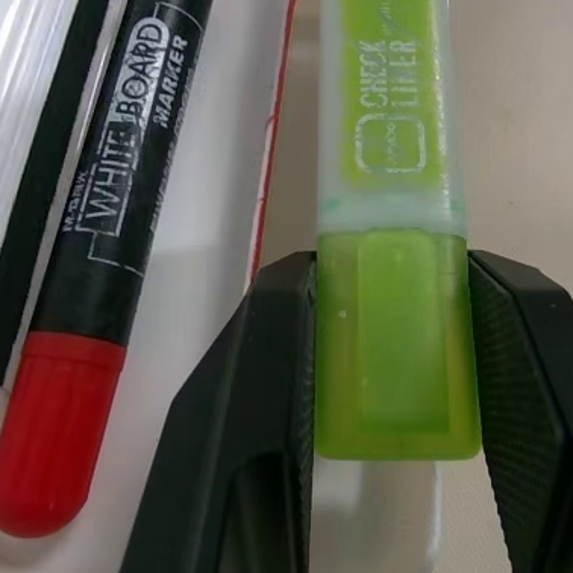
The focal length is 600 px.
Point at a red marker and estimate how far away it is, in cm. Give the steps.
Position in the image: (109, 269)
Opposite edges: (58, 231), (149, 255)
Size in pixels = √((149 − 58)² + (255 − 231)²) = 94 px
Real size ≈ 1.8 cm
Distance from the camera = focal length × real size ÷ size in pixels = 600 × 1.8 ÷ 94 = 11.5 cm
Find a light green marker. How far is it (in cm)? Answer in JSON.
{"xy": [385, 117], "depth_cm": 9.8}
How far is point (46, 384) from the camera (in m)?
0.110
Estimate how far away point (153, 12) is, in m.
0.138
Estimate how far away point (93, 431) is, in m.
0.114
